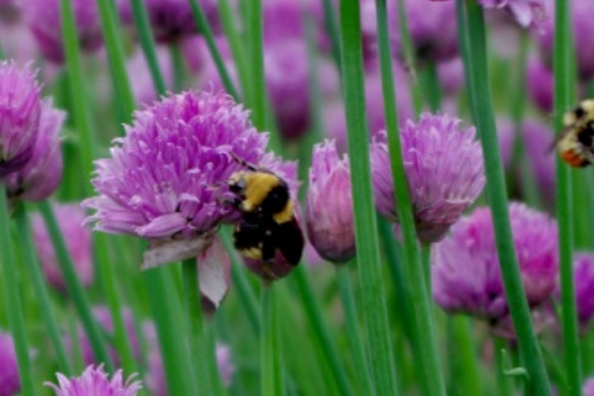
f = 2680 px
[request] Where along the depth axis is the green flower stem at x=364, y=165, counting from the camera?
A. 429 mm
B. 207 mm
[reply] A. 429 mm
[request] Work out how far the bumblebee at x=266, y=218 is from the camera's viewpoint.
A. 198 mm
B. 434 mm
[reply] B. 434 mm
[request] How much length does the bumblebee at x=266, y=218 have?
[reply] 18 mm
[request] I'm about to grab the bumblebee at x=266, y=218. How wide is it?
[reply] 10 mm
